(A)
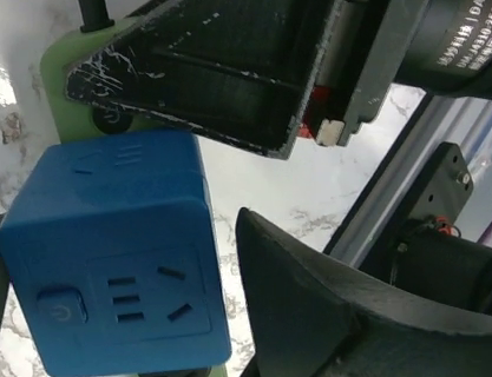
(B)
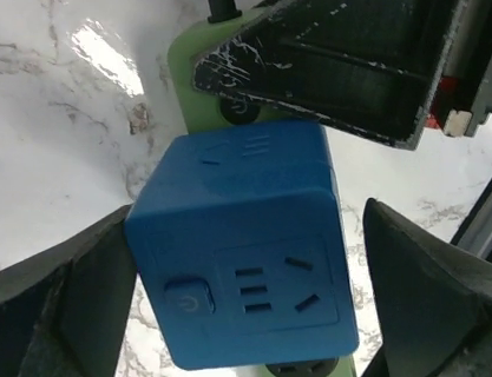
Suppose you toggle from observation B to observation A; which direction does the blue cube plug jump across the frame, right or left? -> Left
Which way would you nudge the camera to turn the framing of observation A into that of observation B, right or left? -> Left
